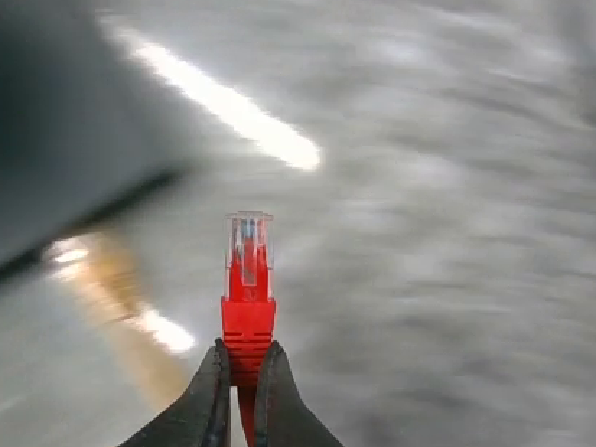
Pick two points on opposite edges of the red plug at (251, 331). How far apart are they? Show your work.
Real size ≈ 1.2 cm
Edges: (222, 331), (272, 331)
Size in the image = 272 − 222 = 50 px
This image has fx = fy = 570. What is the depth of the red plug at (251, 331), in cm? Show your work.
Distance from the camera = focal length × real size ÷ size in the image = 570 × 1.2 ÷ 50 = 13.7 cm
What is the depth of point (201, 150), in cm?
19.3
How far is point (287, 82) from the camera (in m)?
0.188
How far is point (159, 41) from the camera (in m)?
0.191
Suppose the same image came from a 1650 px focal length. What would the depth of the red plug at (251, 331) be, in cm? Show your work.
Distance from the camera = focal length × real size ÷ size in the image = 1650 × 1.2 ÷ 50 = 39.6 cm
